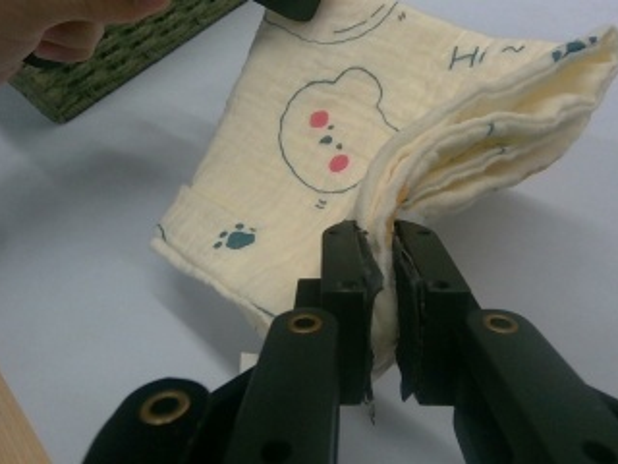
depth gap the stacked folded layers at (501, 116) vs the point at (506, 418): 5.5 cm
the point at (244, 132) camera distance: 18.7 cm
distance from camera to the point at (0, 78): 19.7 cm
